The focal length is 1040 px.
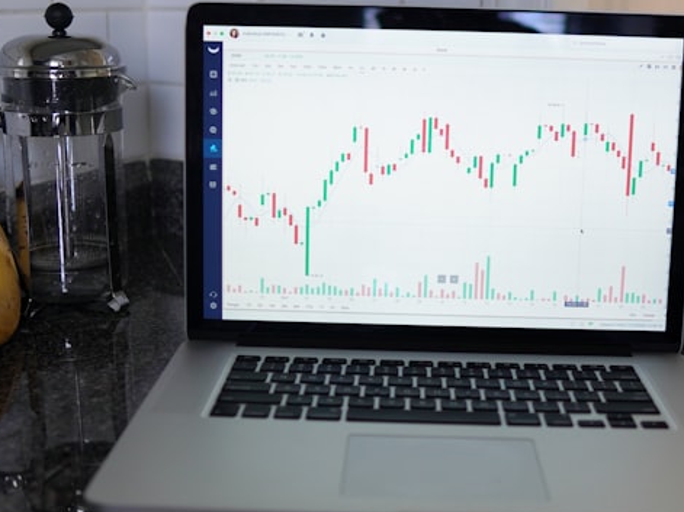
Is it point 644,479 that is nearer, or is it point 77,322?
point 644,479

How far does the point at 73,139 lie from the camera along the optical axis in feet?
3.19

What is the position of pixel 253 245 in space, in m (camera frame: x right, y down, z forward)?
(-0.06, -0.01, 0.76)

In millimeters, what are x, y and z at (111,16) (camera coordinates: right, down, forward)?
(-250, -261, 1144)

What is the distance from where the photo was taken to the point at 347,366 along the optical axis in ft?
2.41

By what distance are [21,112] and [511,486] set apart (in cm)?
56

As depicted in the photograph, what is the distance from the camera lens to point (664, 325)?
2.47 ft

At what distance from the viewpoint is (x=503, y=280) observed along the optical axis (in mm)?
757

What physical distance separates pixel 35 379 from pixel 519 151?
394 mm

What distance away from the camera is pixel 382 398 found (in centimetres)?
68

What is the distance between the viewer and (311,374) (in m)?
0.72

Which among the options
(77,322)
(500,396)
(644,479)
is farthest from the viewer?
(77,322)

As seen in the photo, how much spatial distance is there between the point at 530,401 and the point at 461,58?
0.25 m

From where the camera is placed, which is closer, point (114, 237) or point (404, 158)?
point (404, 158)

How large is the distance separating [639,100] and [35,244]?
56cm

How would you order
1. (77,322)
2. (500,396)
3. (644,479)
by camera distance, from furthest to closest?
(77,322)
(500,396)
(644,479)

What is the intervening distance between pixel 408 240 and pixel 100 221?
0.36 m

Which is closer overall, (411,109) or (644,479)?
(644,479)

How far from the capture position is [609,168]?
74cm

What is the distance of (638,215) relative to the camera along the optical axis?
75 centimetres

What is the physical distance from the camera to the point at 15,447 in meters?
0.68

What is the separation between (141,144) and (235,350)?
1.69ft

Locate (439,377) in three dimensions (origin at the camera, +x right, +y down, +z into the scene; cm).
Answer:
(7, 8, 72)
